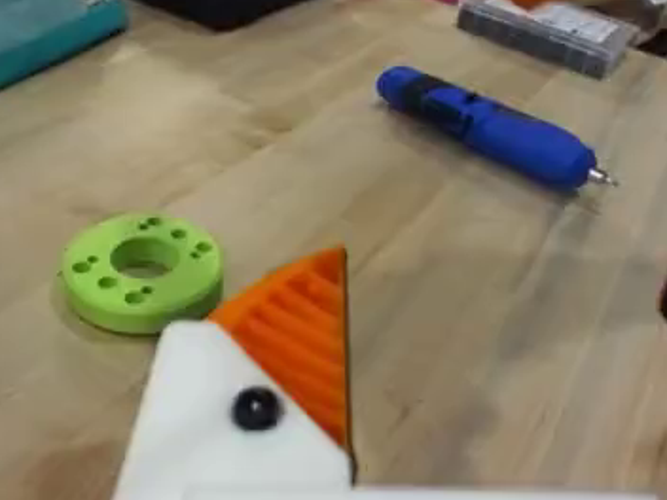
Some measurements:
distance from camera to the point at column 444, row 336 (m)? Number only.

0.409

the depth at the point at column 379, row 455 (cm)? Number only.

33.6

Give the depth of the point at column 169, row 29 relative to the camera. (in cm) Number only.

70.4

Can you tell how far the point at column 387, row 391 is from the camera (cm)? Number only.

36.9

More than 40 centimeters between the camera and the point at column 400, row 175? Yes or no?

yes

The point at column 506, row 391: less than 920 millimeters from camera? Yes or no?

yes

